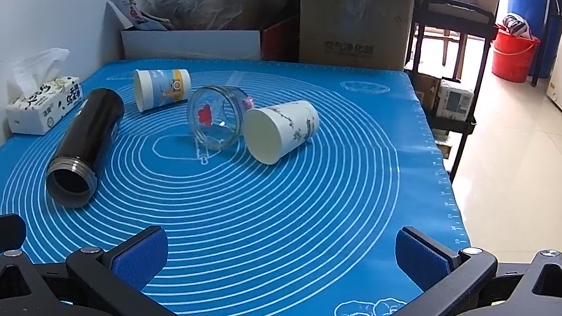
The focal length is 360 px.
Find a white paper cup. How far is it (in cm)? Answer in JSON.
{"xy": [276, 129], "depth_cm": 40.3}
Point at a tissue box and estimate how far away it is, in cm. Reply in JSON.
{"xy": [29, 116], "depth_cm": 47.4}
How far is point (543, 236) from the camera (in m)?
0.920
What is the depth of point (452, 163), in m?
0.986
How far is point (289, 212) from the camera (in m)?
0.369
